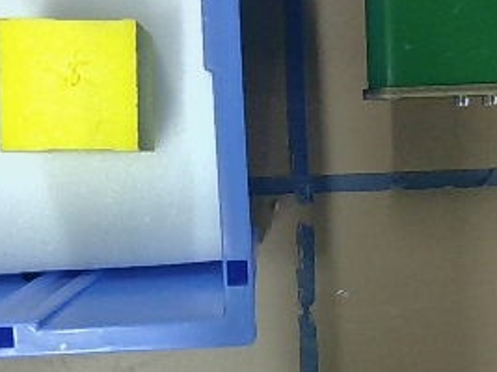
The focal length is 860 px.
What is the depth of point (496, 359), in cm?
48.8
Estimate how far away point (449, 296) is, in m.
0.48
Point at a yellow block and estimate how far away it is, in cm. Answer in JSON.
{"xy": [67, 73], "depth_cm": 38.8}
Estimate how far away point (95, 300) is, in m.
0.40
